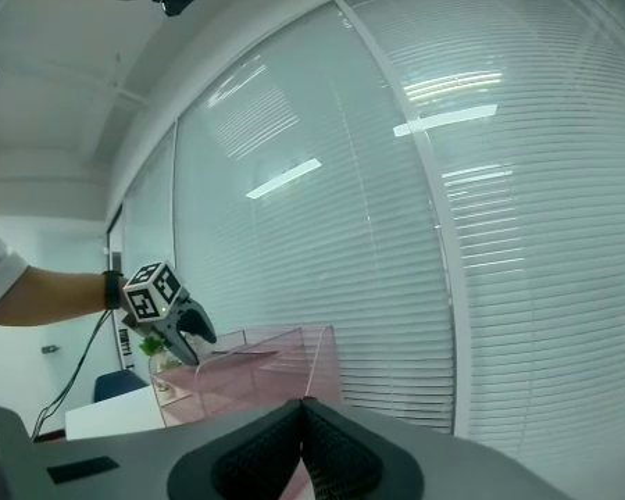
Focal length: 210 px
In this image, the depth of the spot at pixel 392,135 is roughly 517 mm.
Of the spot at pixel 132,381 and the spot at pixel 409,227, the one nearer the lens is the spot at pixel 409,227.
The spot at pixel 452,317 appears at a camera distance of 399 mm.
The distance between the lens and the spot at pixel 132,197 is 1488 mm.
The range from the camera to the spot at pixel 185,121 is 1100 mm.
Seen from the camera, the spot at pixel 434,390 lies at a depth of 390 mm.
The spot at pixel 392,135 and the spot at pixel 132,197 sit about 2006 mm from each other.
